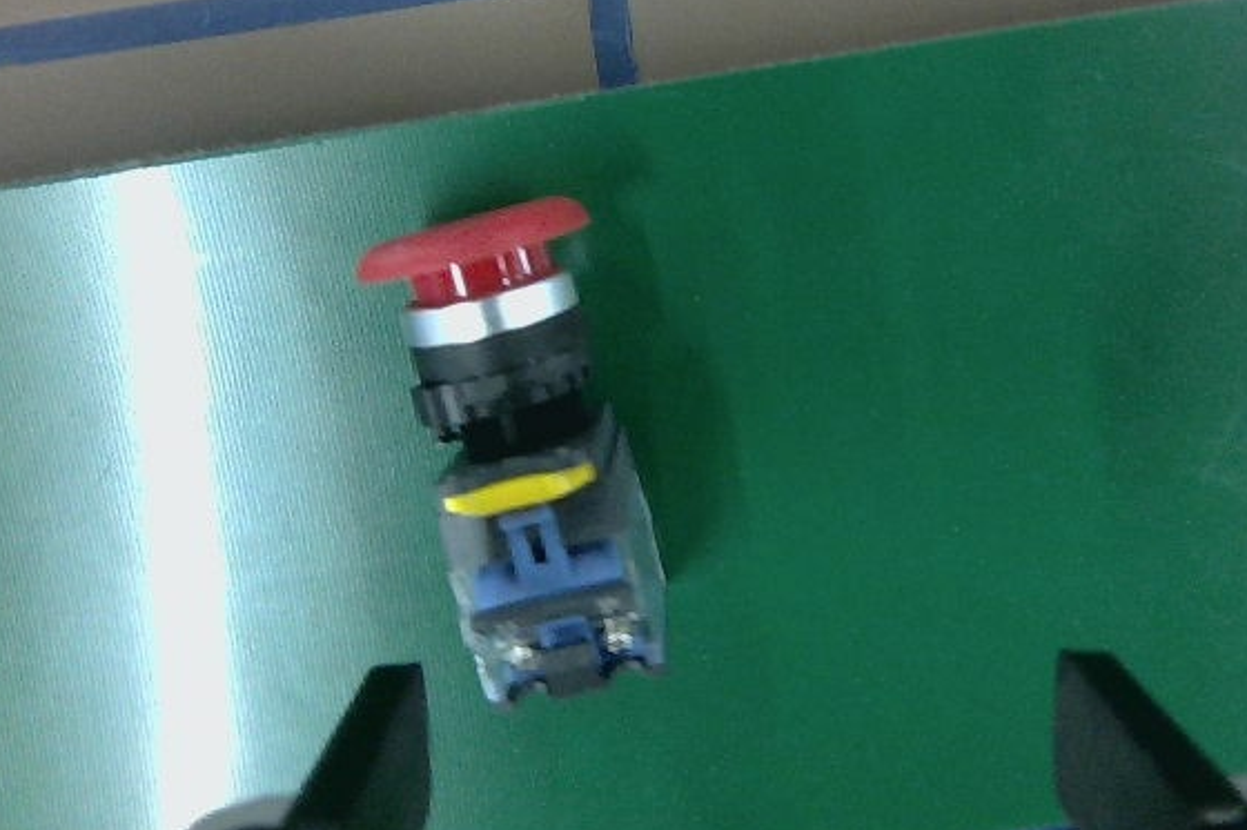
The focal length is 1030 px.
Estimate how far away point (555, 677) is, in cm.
17.3
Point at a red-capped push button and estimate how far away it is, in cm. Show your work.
Pixel: (506, 463)
Opposite edges: (467, 219), (597, 687)
Span in pixels = sqrt((597 - 467)^2 + (687 - 219)^2) = 486 px
Real span: about 8.1 cm
Distance from the camera = focal length * real span / span in pixels = 1030 * 8.1 / 486 = 17.2 cm
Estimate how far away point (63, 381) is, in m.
0.195
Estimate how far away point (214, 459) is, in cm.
19.7
